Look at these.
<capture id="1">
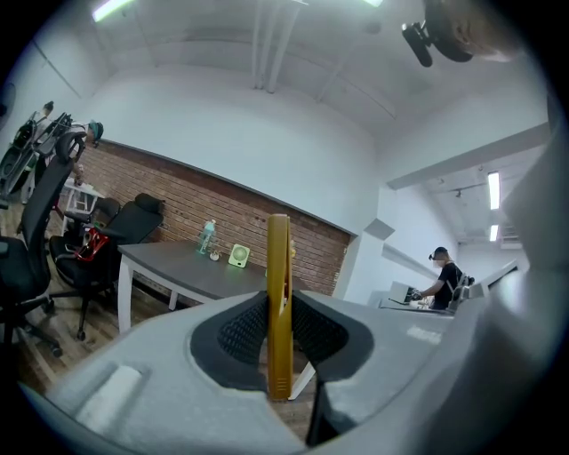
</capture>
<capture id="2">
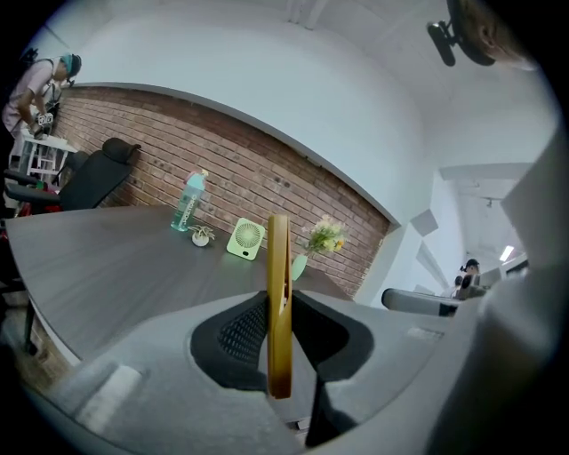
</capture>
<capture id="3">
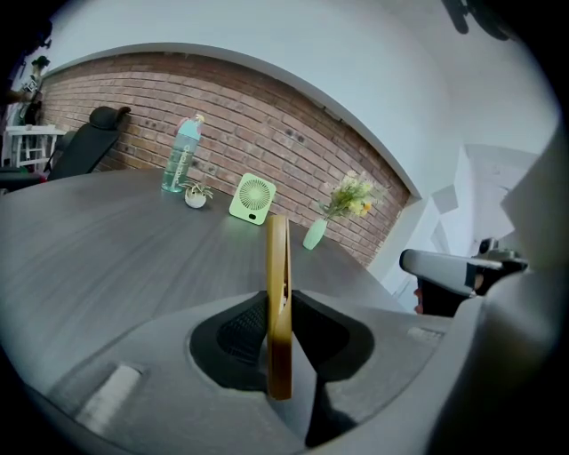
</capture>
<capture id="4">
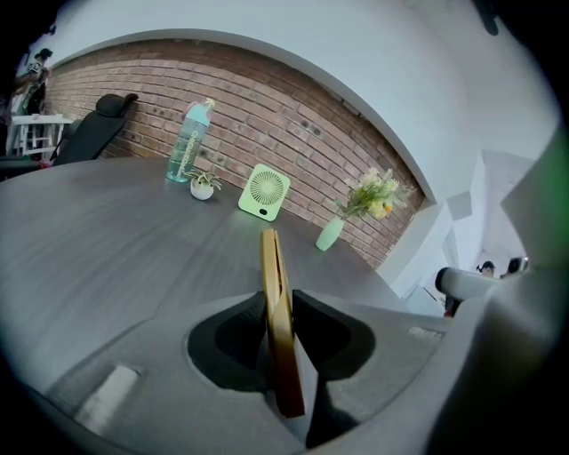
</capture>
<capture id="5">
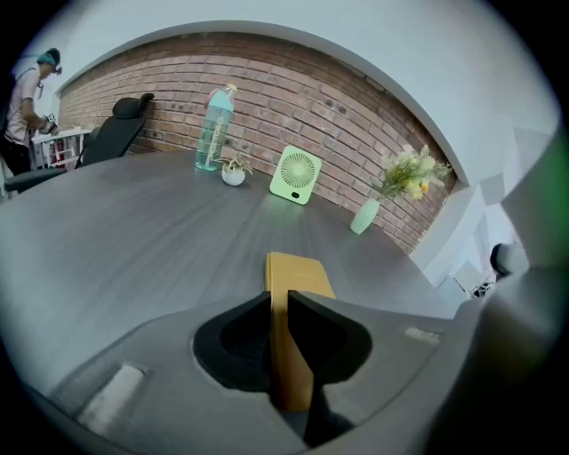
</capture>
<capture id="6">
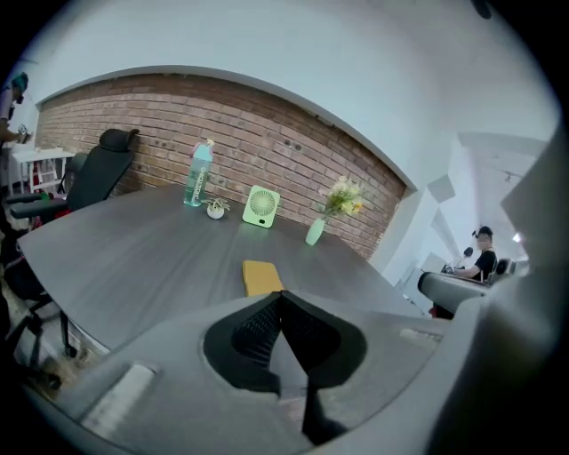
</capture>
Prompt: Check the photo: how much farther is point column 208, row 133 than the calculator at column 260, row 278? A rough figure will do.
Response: 0.4 metres

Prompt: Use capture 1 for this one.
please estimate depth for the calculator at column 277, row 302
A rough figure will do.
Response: 0.1 metres

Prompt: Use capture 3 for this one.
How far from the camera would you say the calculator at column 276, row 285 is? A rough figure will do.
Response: 0.1 metres

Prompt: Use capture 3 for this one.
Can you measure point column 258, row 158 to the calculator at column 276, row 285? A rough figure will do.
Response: 0.7 metres

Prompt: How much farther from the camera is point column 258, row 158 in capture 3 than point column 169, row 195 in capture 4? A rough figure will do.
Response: 0.4 metres

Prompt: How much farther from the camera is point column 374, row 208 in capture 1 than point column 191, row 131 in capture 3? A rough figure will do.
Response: 1.0 metres

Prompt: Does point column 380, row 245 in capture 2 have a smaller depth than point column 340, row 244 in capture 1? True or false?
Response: true

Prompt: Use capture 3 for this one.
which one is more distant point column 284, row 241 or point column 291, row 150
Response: point column 291, row 150

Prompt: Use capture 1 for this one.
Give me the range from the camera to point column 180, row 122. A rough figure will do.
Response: 1.0 metres

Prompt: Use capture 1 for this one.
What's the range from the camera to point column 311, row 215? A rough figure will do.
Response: 1.4 metres

